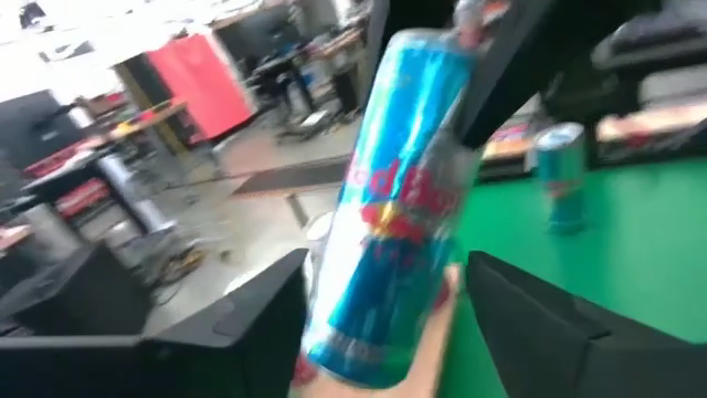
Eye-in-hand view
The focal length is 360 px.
> If a card slides sideways across the lens and the blue-and-silver Red Bull can @ (411, 169) is still visible after the slim blue can @ (560, 139) is hidden, which side did the card come from, left or right?
right
> If the goal is to get the slim blue can @ (560, 139) nearer the photo's vertical midline, should I tap its right or left side?
right
> If a sonar at the camera pinged, whose echo would come back first, the slim blue can @ (560, 139) or the blue-and-silver Red Bull can @ (411, 169)?
the blue-and-silver Red Bull can
